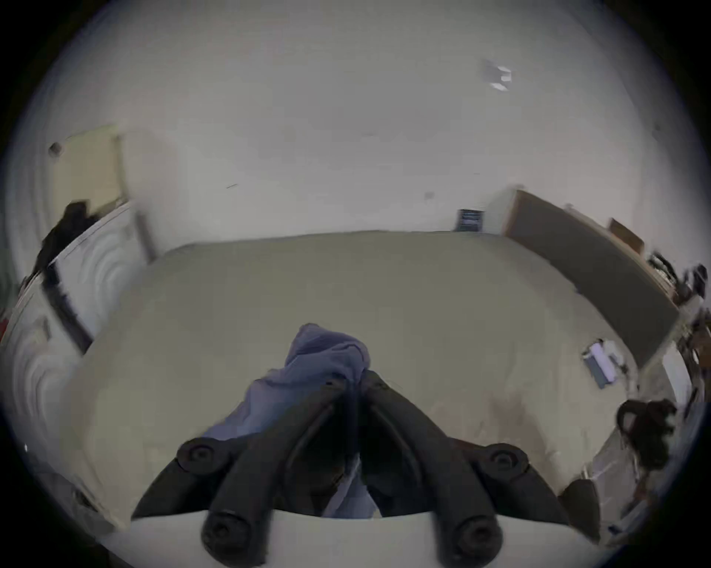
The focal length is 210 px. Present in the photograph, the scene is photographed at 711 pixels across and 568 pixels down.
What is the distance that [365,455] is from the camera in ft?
0.27

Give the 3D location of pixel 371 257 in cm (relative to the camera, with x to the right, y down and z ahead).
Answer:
(6.0, -10.3, 78.2)

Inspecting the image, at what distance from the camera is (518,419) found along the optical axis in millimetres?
289

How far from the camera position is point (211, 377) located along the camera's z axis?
354mm

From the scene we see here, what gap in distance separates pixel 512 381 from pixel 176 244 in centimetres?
155.2

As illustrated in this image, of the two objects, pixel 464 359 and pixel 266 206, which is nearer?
pixel 464 359

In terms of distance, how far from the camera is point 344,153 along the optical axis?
81.6cm

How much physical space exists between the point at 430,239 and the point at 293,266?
0.64 m

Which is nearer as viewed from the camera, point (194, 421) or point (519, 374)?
point (194, 421)

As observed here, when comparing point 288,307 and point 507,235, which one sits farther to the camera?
point 507,235

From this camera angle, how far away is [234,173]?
77.8 centimetres

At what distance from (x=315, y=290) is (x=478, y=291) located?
52.8 cm

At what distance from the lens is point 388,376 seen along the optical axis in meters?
0.39

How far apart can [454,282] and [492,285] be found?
0.511 ft

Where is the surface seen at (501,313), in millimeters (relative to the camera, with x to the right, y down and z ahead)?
(442, 88, 538)

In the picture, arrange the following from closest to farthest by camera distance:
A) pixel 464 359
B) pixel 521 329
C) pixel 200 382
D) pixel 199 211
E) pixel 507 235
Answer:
pixel 200 382 < pixel 464 359 < pixel 521 329 < pixel 199 211 < pixel 507 235

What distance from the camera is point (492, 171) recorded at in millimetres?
918

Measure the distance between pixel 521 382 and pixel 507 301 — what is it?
31.0cm

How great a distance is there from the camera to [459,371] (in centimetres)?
39.9

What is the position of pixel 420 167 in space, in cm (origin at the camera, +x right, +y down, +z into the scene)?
(31.1, -57.1, 89.1)

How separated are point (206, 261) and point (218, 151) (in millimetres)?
513

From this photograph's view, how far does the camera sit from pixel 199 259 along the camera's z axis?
0.75 meters

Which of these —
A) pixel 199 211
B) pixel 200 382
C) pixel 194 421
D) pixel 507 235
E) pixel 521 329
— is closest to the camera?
pixel 194 421
